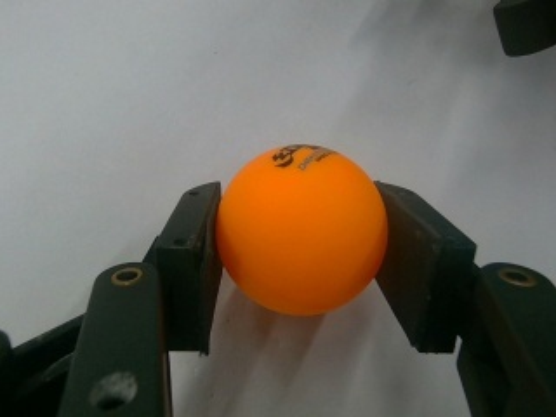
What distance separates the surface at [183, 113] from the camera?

About 15cm

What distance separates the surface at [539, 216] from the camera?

About 14cm

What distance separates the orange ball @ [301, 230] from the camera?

About 7cm

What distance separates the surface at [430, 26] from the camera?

About 19cm

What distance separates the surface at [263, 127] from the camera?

About 15cm

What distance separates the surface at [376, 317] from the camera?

About 12cm

